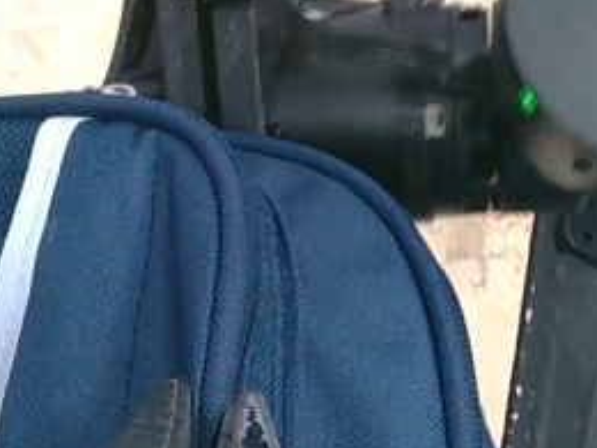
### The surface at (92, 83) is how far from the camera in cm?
41.1 cm

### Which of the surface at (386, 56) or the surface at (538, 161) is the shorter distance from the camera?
the surface at (538, 161)

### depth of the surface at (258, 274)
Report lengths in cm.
16.0 cm

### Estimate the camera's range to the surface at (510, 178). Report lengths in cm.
22.4 cm

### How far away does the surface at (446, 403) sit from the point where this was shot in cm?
16.2 cm

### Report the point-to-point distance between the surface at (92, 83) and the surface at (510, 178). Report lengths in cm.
24.4 cm

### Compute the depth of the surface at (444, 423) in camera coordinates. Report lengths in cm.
16.1 cm

